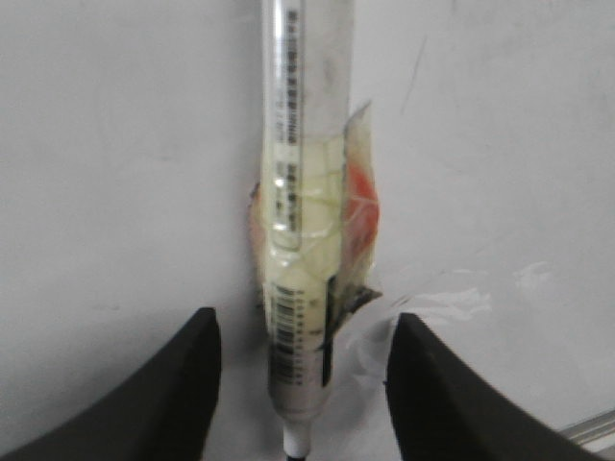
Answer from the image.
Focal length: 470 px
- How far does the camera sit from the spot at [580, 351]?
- Roughly 14.3 centimetres.
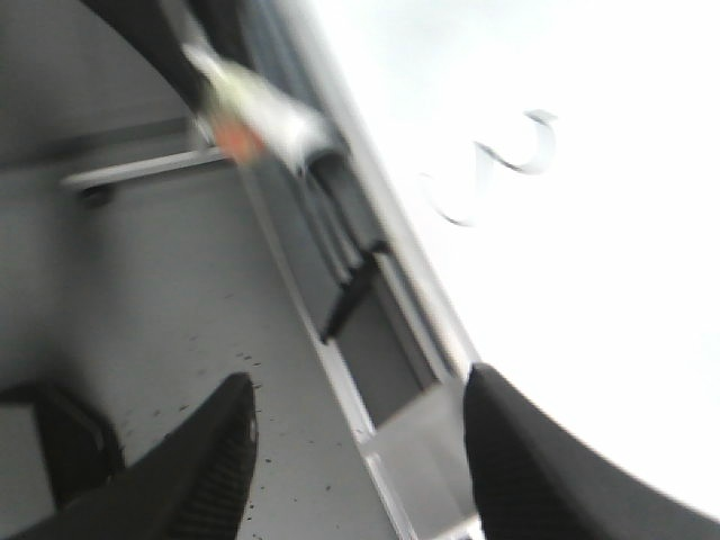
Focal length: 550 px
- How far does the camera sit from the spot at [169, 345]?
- Roughly 111.2 centimetres.
